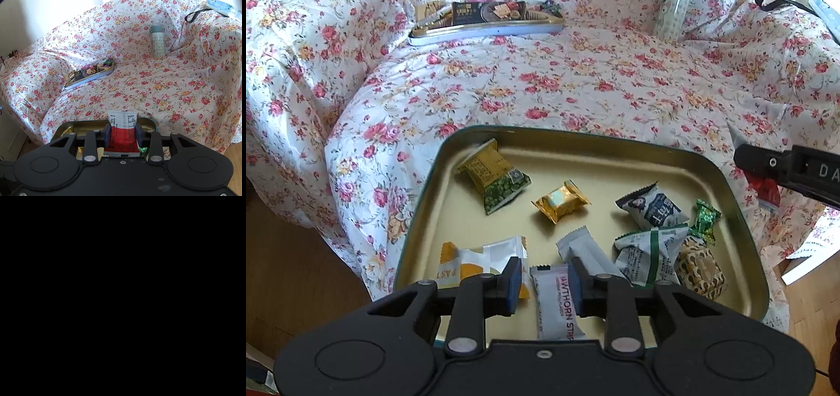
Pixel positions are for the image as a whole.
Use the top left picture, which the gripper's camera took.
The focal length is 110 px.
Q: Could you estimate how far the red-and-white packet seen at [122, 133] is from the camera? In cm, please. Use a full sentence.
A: The camera is separated from the red-and-white packet seen at [122, 133] by 12.0 centimeters.
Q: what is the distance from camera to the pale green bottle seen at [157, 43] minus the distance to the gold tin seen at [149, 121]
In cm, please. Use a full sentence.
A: Compared with the gold tin seen at [149, 121], the pale green bottle seen at [157, 43] is farther from the lens by 25.6 centimeters.
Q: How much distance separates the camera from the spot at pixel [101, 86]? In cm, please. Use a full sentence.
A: The camera sees the spot at pixel [101, 86] at a depth of 49.5 centimeters.
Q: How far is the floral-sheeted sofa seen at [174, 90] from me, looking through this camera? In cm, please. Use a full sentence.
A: The floral-sheeted sofa seen at [174, 90] has a depth from the camera of 32.9 centimeters.
